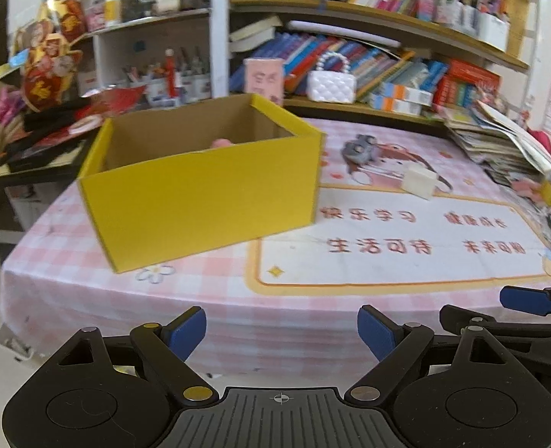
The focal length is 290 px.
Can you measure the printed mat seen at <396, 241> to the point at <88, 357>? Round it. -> Approximately 33 centimeters.
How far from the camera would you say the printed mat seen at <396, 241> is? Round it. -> I'd say 33 centimeters.
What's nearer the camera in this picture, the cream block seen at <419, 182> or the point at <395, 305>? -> I'd say the point at <395, 305>.
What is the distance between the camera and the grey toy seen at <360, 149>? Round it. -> 47 centimeters, roughly.
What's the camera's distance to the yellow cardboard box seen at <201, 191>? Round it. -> Looks like 26 centimeters.
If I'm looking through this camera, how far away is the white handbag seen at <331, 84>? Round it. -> 68 centimeters.
